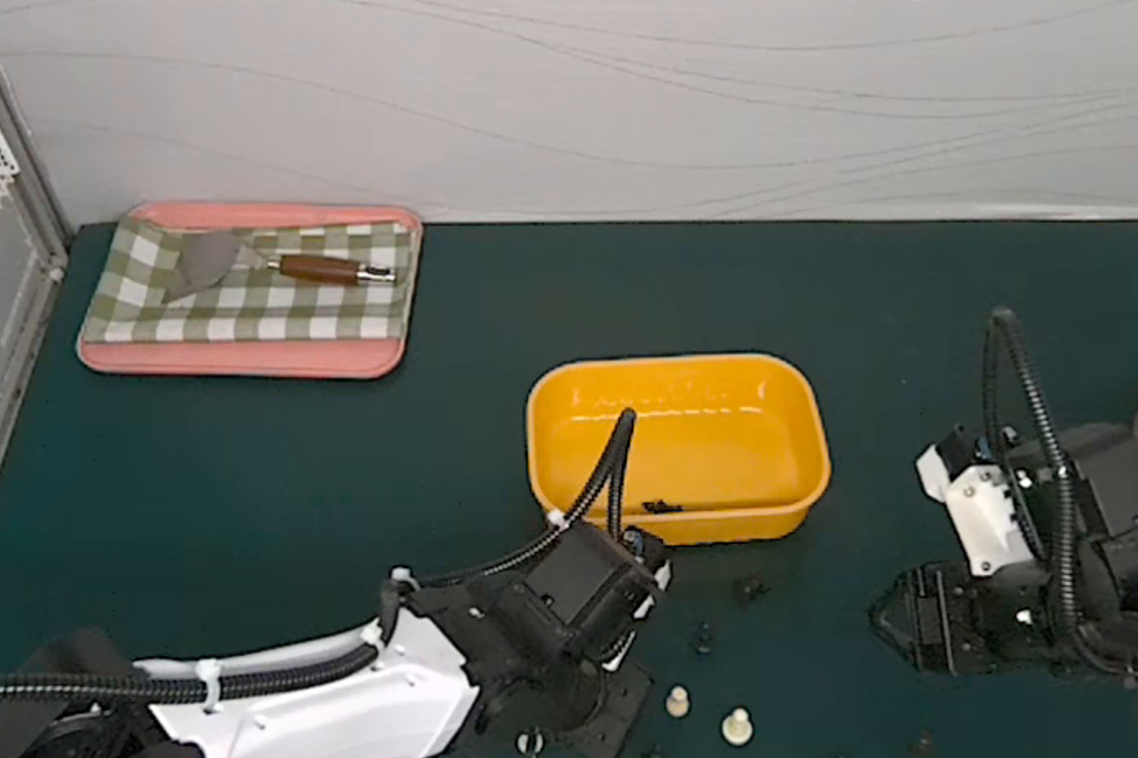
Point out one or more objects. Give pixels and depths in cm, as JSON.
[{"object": "pink tray", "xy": [183, 358], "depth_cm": 112.9}, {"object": "wooden handled spatula", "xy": [205, 256], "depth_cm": 120.7}, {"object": "green checkered cloth", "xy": [251, 299], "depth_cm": 117.3}]
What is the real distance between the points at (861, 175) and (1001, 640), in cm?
63.4
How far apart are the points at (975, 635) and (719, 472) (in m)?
0.371
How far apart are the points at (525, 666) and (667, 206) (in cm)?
69.8
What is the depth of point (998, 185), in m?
1.238
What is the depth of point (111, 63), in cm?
110.2
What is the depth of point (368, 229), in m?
1.233
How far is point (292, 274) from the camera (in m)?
1.179
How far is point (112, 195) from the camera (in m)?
1.222
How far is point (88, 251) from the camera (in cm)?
122.8
